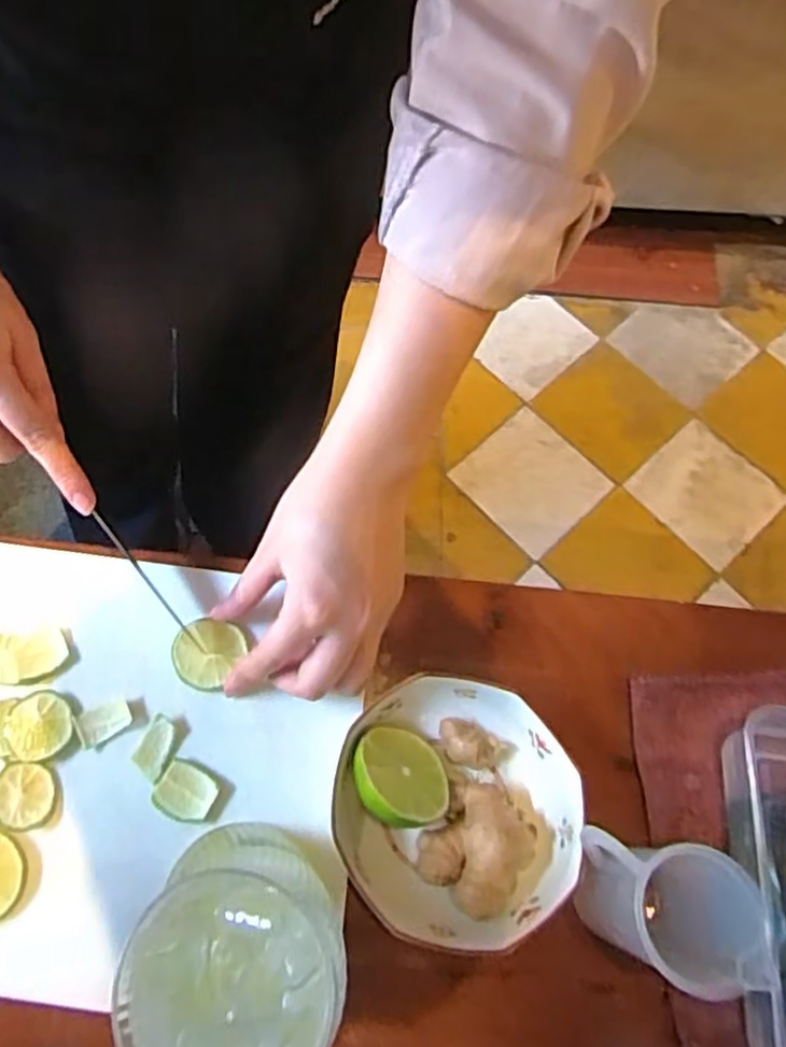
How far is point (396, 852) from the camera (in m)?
0.345
